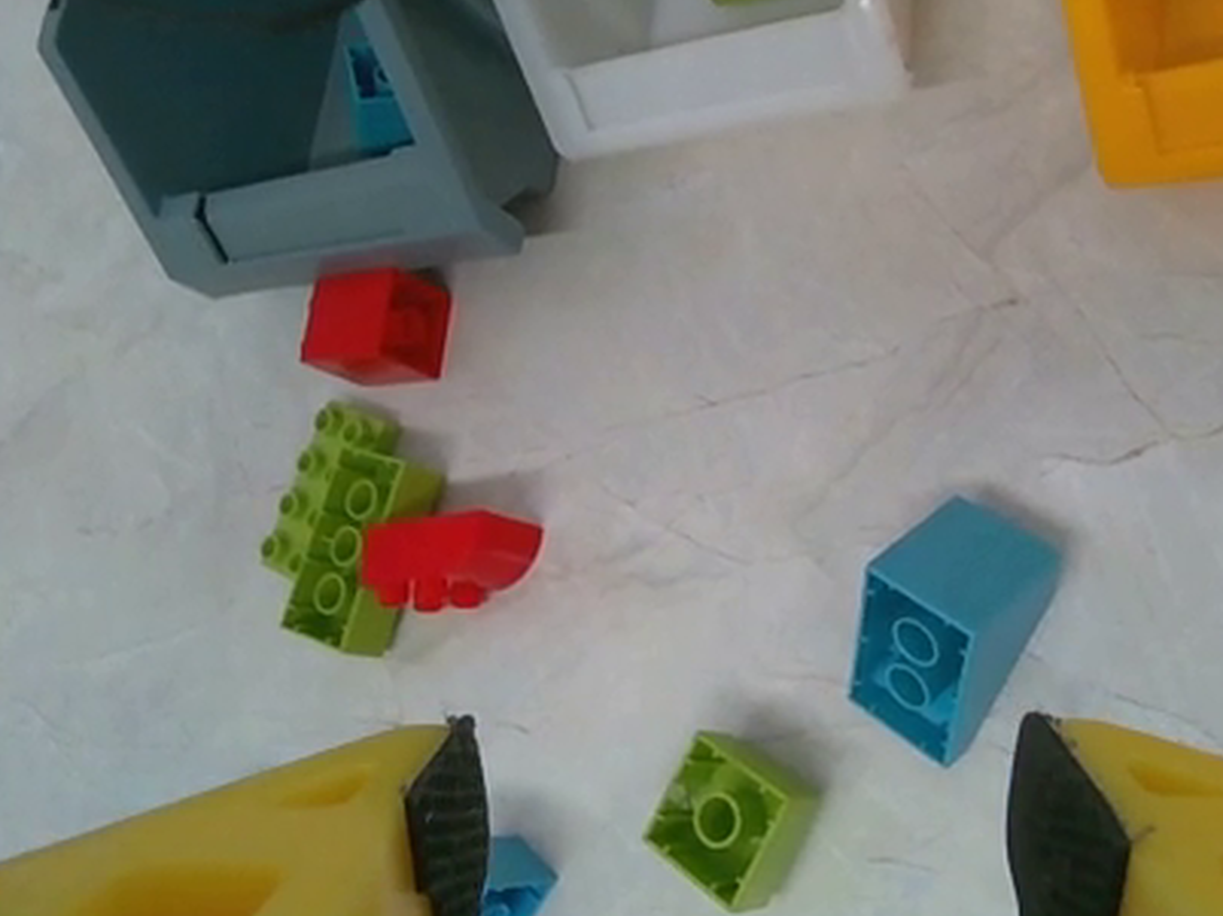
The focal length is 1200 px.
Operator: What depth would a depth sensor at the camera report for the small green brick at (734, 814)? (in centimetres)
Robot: Approximately 30.9 centimeters.
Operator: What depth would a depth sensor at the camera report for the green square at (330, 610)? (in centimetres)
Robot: Approximately 38.9 centimeters.
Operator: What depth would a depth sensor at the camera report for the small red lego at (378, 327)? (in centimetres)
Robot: Approximately 40.5 centimeters.
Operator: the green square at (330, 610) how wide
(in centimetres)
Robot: Somewhere near 2.4 centimeters.
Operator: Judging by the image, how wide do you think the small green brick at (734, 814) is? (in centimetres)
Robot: About 3.6 centimeters across.
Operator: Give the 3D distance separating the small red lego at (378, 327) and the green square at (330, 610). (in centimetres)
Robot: I get 9.5 centimeters.
